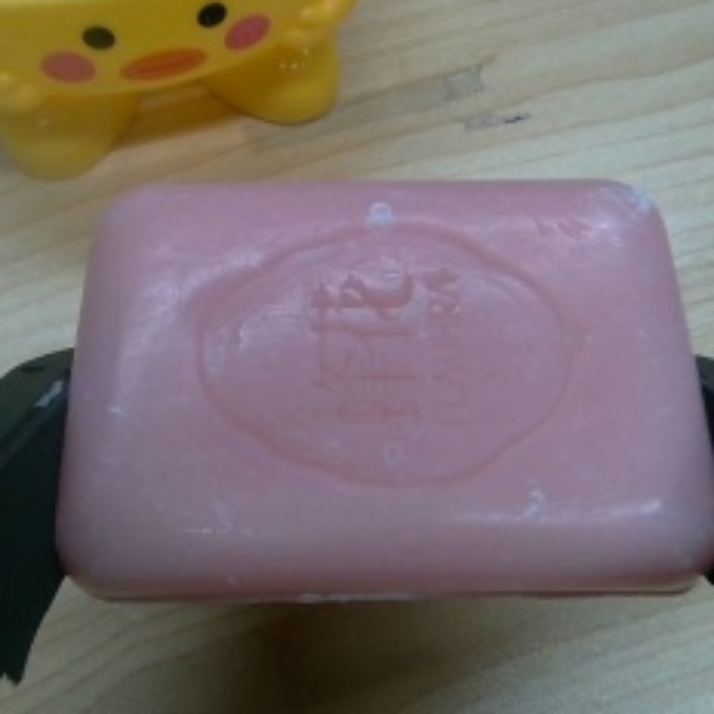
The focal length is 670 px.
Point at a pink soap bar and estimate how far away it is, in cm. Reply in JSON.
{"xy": [386, 417], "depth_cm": 7.5}
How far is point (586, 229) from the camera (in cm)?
8.3
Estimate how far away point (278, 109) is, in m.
0.169
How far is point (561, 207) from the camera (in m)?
0.084
